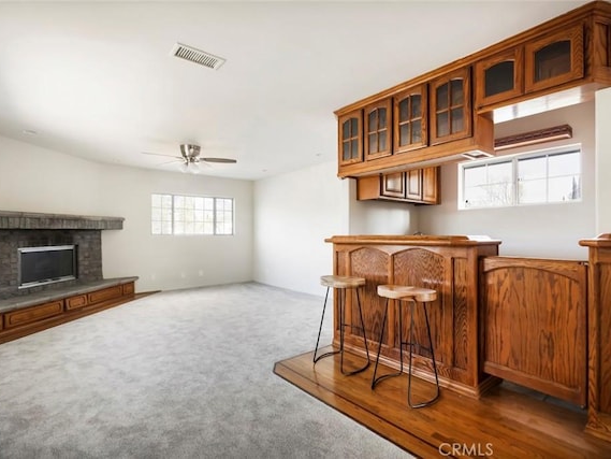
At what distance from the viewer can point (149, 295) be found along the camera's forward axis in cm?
626

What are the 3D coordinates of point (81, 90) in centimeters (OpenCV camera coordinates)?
(-200, -123, 289)

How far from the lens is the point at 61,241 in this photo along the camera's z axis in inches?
208

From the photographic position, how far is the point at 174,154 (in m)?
5.23

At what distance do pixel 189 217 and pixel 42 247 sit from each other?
2.67m

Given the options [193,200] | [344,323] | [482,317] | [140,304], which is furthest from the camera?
[193,200]

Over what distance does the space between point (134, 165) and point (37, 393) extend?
455 centimetres

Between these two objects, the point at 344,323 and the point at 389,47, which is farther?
the point at 344,323

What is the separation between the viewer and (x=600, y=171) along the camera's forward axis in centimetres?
191

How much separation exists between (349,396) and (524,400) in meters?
1.23

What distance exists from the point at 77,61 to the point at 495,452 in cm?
372

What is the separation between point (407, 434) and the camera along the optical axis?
1.88 m

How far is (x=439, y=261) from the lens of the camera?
2509 mm

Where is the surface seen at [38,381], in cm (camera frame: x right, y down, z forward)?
(-221, 125, 269)

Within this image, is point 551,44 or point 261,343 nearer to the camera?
point 551,44

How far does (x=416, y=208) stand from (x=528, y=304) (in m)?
2.69

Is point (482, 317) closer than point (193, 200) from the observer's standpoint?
Yes

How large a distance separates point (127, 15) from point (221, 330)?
3280 millimetres

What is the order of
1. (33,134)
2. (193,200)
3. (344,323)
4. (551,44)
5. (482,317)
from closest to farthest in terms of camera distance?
(551,44) < (482,317) < (344,323) < (33,134) < (193,200)

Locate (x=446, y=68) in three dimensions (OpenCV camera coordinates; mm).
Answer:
(1073, -1226, 2427)

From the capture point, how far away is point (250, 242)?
26.1ft

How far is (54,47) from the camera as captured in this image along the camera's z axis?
2229mm

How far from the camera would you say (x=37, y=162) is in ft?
15.8
